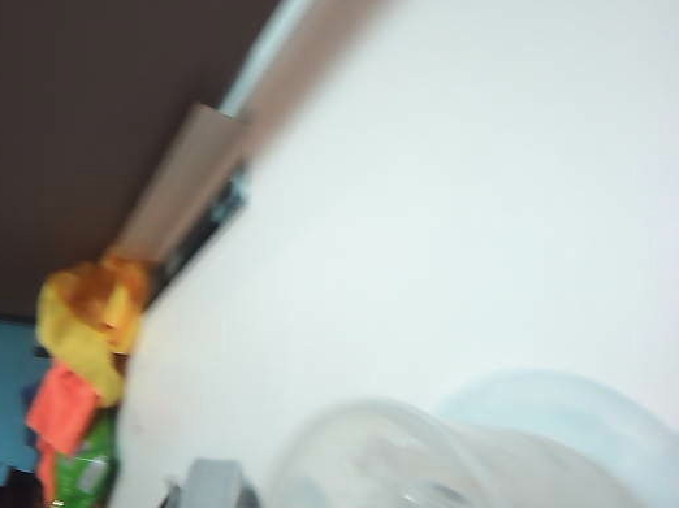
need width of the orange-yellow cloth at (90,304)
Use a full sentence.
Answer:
The real-world width of the orange-yellow cloth at (90,304) is close to 14.0 centimeters.
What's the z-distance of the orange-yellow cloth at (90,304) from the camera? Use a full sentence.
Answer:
From where the picture was taken, the orange-yellow cloth at (90,304) is about 88.3 centimeters away.
